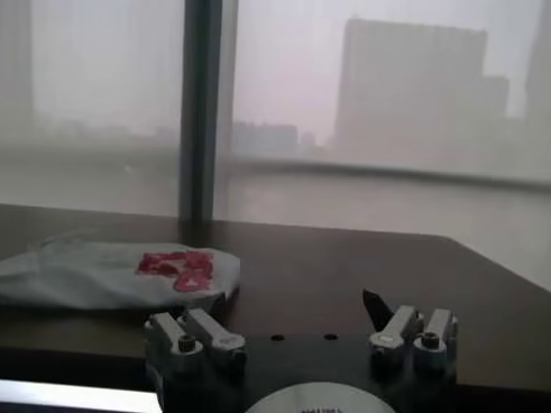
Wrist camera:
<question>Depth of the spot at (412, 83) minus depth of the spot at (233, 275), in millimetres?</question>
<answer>590</answer>
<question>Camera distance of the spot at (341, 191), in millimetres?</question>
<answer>1084</answer>
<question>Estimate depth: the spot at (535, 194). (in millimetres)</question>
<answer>1047</answer>
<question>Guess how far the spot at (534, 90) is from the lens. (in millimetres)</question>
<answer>1032</answer>
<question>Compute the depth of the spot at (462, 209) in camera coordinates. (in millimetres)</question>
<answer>1064</answer>
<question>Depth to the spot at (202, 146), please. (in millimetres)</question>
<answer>1075</answer>
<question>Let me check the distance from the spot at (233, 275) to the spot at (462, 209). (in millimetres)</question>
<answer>849</answer>
